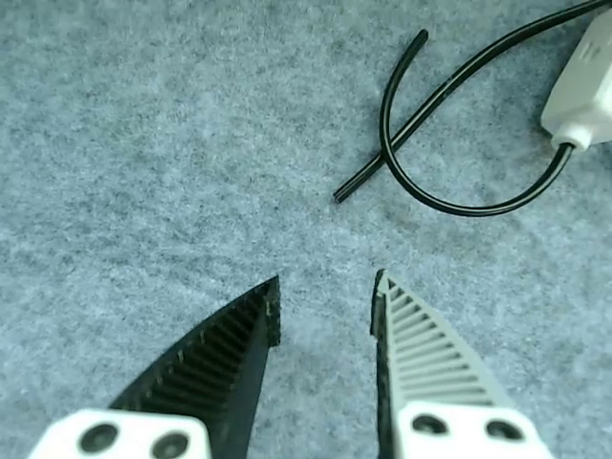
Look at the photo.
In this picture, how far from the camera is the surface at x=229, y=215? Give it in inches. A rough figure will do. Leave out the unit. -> 6
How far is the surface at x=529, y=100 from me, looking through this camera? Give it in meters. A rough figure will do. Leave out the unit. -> 0.16
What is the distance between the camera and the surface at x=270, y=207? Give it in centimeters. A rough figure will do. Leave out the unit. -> 15
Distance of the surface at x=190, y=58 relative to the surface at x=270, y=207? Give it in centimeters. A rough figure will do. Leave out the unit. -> 6
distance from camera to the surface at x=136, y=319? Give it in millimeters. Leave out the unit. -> 140
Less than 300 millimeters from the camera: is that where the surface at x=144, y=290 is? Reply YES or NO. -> YES.
